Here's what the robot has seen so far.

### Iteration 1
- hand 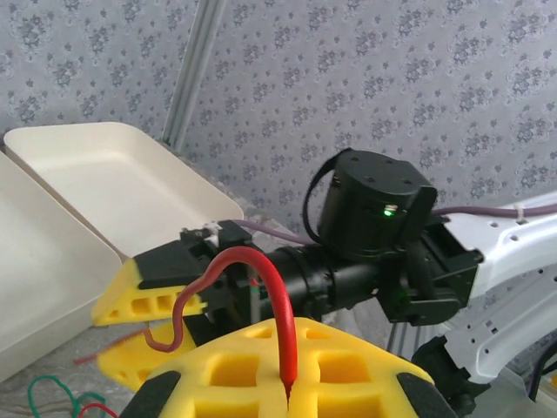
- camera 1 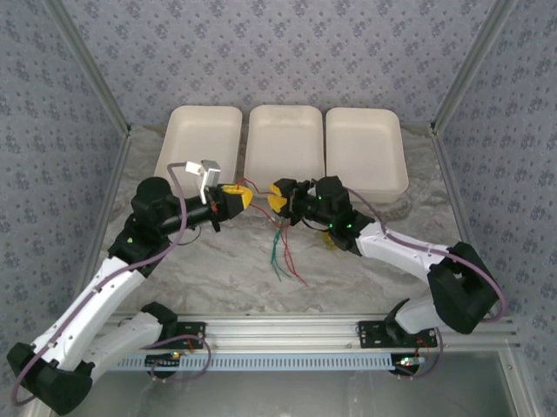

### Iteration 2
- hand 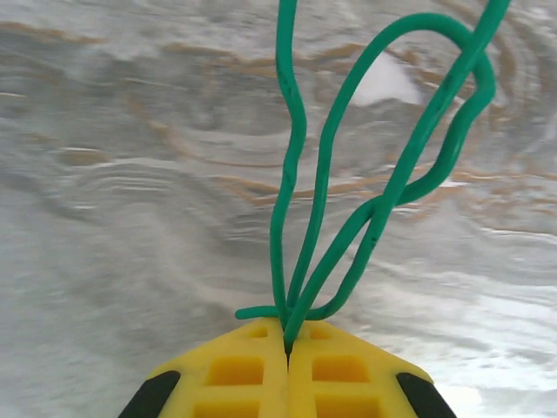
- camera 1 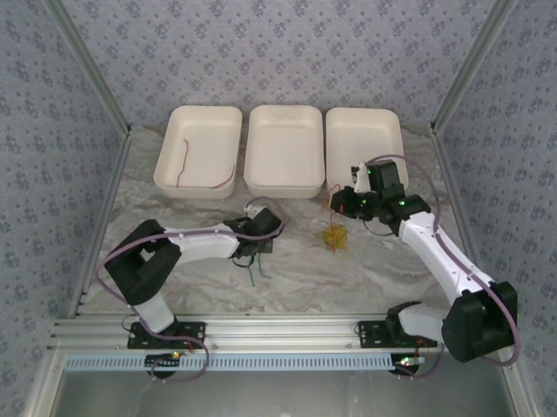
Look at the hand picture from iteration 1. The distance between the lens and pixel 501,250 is 273 millimeters.
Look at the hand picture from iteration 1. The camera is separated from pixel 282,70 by 771 millimeters.
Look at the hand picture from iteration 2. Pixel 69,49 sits 102 millimeters from the camera.
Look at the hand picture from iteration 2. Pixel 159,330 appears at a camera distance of 99 millimeters.
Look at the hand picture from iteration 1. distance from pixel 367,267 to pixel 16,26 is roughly 601 millimeters
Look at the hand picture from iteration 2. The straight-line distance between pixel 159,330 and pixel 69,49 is 88 millimeters.
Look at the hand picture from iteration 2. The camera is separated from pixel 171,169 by 101 millimeters.
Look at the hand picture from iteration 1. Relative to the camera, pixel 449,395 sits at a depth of 435 millimeters.
